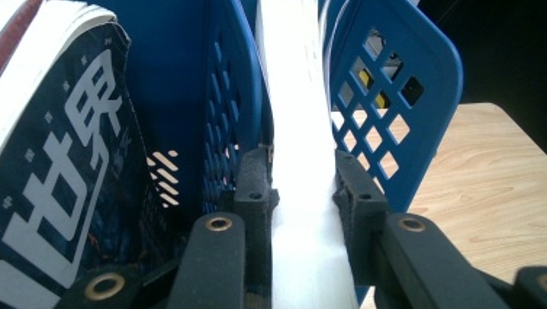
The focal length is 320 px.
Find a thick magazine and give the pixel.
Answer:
(290,84)

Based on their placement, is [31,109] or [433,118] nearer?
[31,109]

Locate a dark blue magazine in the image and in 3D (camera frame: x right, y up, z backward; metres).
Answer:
(50, 171), at (-0.065, -0.005, -0.089)

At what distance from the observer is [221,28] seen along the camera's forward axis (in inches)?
5.10

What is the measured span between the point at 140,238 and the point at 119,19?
0.382 feet

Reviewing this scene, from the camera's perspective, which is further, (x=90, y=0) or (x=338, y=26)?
(x=338, y=26)

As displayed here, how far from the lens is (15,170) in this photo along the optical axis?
0.245 ft

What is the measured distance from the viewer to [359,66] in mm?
182

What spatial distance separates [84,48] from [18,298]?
0.257 ft

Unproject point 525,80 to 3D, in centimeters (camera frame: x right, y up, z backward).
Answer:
(101.1, 29.6, -128.0)

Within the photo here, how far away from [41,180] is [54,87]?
2.8 cm

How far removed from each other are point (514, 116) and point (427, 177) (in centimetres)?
118.2

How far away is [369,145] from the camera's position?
0.595 ft

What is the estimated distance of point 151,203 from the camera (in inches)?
8.01

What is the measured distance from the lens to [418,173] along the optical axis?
0.147 m

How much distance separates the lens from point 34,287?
0.081m

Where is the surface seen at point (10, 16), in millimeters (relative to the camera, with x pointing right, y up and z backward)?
(-84, 44, -97)

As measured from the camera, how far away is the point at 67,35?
9.9 cm

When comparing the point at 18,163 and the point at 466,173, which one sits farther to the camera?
the point at 466,173

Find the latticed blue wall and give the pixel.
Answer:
[399, 92]
